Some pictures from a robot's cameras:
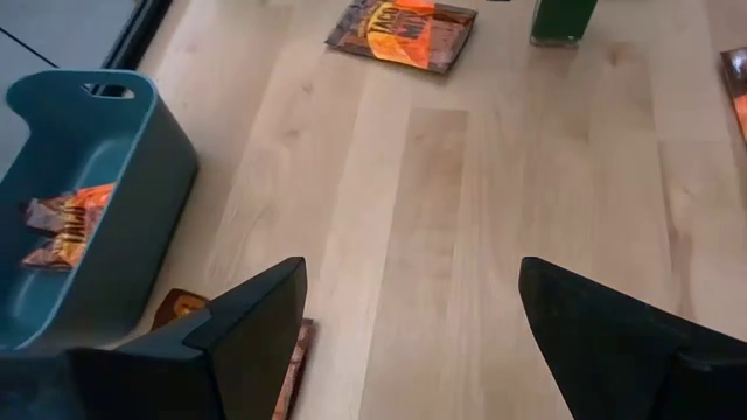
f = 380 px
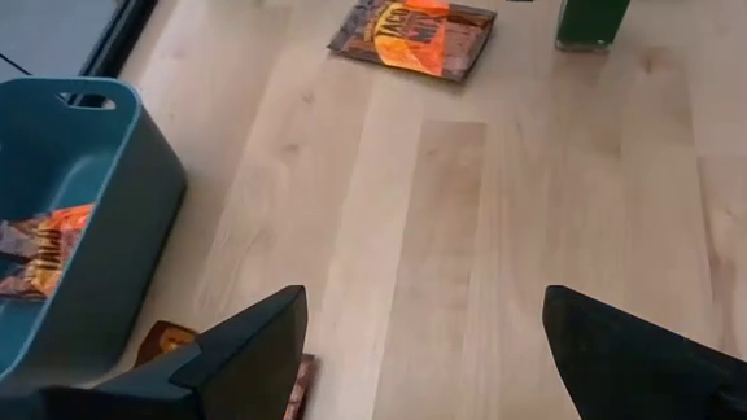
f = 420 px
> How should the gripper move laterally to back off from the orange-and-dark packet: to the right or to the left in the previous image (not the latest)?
right
